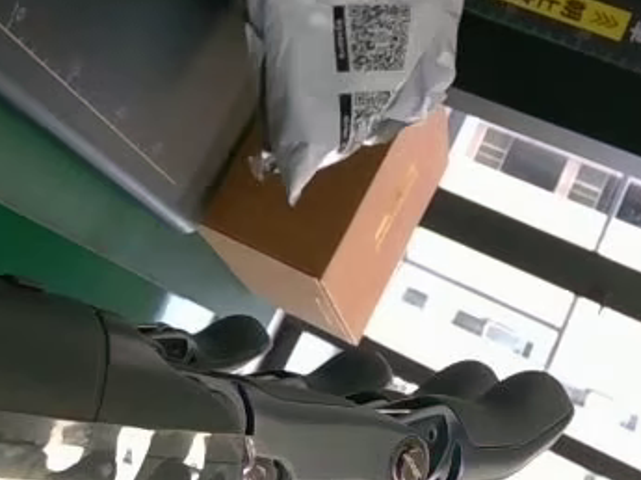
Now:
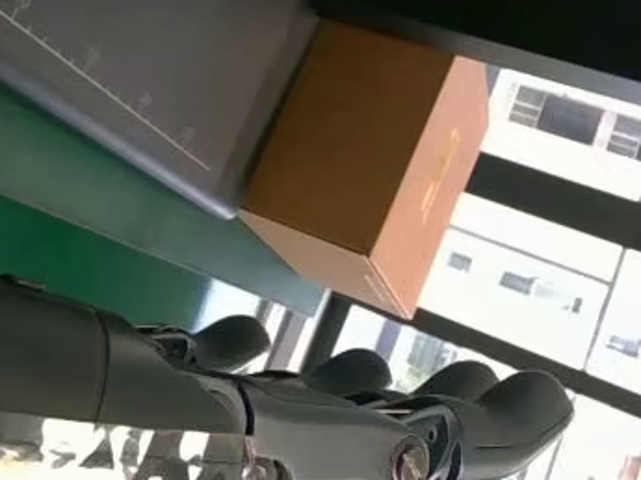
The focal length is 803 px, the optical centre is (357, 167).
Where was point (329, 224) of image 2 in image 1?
[284, 245]
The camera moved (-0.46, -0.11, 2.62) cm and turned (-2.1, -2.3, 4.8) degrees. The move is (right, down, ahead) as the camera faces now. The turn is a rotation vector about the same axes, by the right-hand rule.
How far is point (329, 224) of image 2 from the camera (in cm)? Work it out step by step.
In image 1: (284, 245)
Lens distortion: small
Without the rotation = (284, 245) rotated by (2.1, 2.3, -4.8) degrees = (322, 220)
Parallax in x = 322 − 329 = -7 px, too small to triangulate
Depth ≈ 49.8 cm
